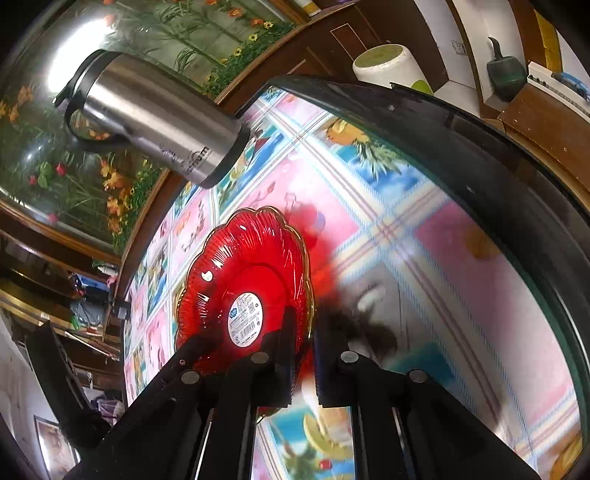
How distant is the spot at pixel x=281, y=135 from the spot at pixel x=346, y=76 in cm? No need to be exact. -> Just about 109 cm.
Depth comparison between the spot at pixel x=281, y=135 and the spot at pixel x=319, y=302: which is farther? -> The farther one is the spot at pixel x=281, y=135.
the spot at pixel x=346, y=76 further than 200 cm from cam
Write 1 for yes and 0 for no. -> 0
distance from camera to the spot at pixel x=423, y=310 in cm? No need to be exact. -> I'd say 10 cm.
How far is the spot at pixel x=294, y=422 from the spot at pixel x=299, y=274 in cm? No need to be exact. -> 10 cm
